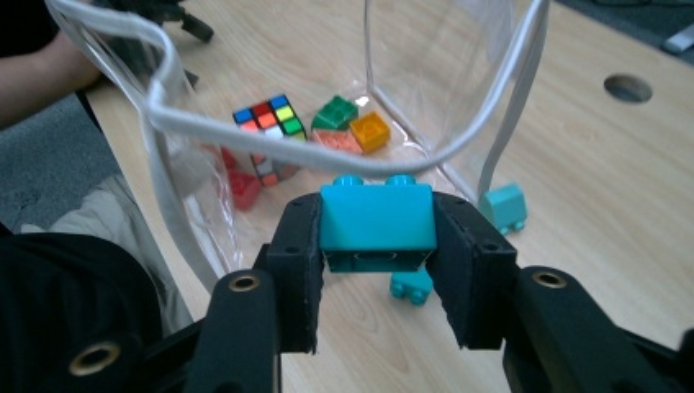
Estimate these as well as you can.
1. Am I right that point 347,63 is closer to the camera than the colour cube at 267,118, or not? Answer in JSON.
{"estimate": false}
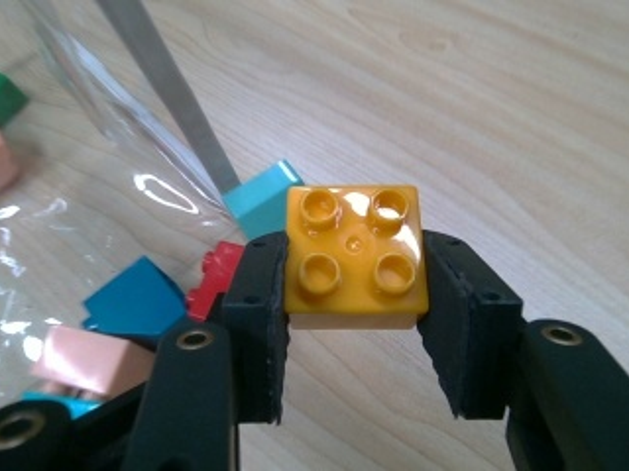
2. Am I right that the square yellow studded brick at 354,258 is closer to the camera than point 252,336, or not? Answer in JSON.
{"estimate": false}
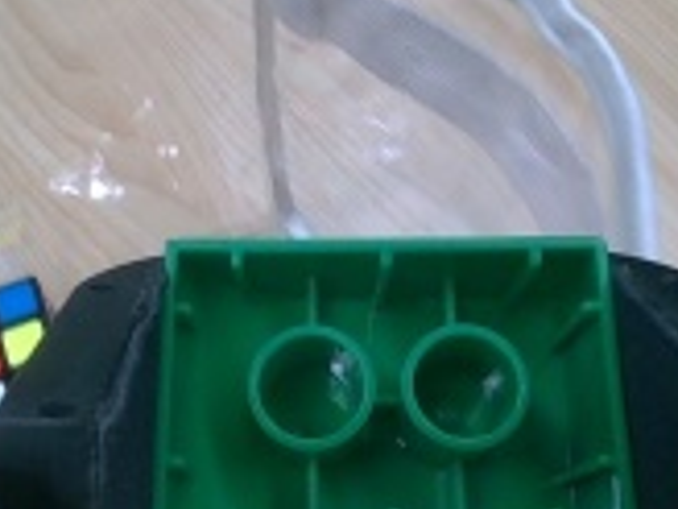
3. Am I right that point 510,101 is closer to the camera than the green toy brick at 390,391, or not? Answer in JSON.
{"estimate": false}
